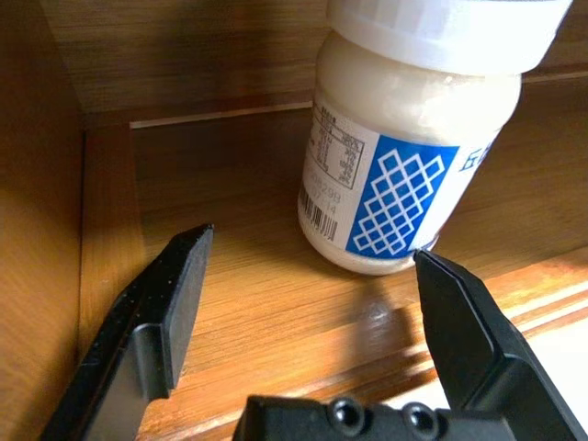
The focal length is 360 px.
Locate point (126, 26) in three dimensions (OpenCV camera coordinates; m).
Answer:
(-0.078, -0.092, 0.167)

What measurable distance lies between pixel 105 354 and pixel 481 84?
0.099 meters

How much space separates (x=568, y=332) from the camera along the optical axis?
0.129 metres

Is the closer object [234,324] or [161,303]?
[161,303]

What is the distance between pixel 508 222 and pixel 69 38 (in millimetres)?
218

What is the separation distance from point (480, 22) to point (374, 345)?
95mm

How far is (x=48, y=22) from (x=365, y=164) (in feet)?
0.498

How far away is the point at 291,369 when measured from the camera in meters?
0.112

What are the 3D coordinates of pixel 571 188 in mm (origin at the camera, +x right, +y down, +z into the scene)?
(147, -18, 189)

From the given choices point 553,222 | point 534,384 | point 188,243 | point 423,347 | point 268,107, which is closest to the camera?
point 534,384

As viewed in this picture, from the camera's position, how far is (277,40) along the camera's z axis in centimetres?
19.5

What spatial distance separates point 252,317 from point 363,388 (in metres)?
0.042

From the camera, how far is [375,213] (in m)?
0.114

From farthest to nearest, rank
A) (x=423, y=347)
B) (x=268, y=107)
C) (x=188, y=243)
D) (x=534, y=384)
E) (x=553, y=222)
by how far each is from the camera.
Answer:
(x=268, y=107), (x=553, y=222), (x=423, y=347), (x=188, y=243), (x=534, y=384)

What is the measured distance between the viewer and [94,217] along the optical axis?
148 millimetres

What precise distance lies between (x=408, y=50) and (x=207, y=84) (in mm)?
147

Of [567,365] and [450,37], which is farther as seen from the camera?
[567,365]

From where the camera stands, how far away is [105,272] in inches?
5.09

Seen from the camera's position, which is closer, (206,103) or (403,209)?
(403,209)

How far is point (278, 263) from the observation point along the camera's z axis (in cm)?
13.9

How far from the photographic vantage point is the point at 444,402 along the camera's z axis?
0.334ft

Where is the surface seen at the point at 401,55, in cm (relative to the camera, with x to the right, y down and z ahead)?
(2.4, -3.8, 8.1)

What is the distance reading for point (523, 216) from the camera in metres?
0.170
